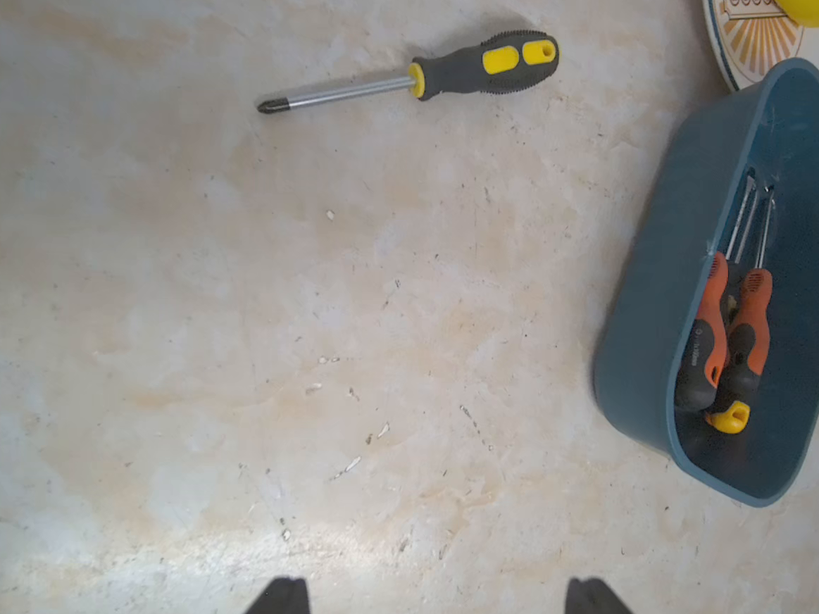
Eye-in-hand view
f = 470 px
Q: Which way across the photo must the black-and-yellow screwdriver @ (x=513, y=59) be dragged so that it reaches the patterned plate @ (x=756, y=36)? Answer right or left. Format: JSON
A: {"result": "right"}
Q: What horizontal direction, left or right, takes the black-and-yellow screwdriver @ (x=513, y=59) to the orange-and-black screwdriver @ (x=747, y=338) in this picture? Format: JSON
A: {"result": "right"}
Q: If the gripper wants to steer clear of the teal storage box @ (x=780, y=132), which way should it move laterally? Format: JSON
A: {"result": "left"}
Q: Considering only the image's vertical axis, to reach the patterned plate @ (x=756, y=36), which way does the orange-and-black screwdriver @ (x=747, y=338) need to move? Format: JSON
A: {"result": "up"}
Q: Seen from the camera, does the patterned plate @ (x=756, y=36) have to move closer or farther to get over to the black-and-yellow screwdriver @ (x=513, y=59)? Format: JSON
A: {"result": "closer"}
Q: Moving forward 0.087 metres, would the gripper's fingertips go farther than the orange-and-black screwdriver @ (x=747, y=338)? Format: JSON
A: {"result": false}
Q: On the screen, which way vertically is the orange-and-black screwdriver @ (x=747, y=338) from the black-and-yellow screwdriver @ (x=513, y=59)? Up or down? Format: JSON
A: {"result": "down"}
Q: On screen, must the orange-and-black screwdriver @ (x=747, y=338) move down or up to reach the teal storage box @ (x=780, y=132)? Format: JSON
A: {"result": "up"}
